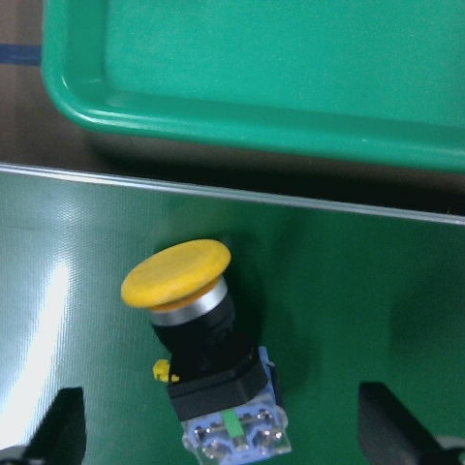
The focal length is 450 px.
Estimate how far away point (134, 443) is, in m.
0.191
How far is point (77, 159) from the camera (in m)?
0.236
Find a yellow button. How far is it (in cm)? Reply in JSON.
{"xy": [184, 268], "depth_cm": 15.5}
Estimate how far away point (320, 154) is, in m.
0.198
